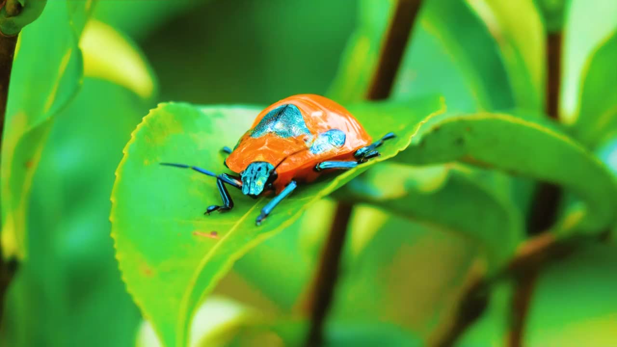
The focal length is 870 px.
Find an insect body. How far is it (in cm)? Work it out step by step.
Position in the image: (291, 150)
Opposite edges: (162, 163), (391, 133)
Apparent size = sqrt((391 - 162)^2 + (163 - 133)^2) = 231 px
Physical size ≈ 1.9 cm
Depth = focal length * physical size / apparent size = 870 * 1.9 / 231 = 7.2 cm
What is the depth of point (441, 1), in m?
0.091
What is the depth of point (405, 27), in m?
0.074
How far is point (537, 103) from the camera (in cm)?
8.1
